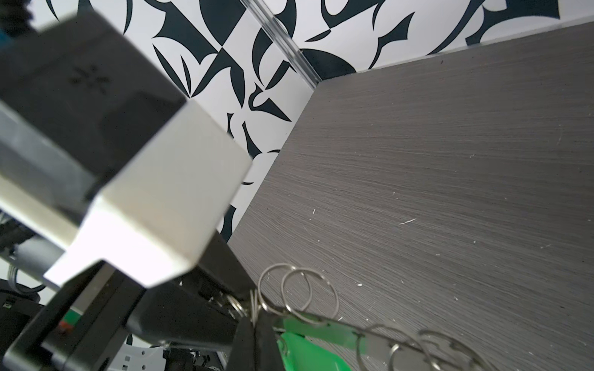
How far from the camera would you say pixel (63, 340) is? [inches]
Answer: ~3.2 inches
What distance separates pixel (248, 15) from the camera? [inches]
Answer: ~27.7 inches
How far is pixel (283, 370) from where the picture was taken? [inches]
Answer: ~2.6 inches
Give an estimate of the distance between pixel (283, 370) and pixel (63, 340). [inches]
Answer: ~3.4 inches
Camera-to-pixel (351, 111) range? [inches]
Answer: ~25.6 inches
Find the distance between pixel (231, 354) and the camera. [inches]
Answer: ~2.8 inches
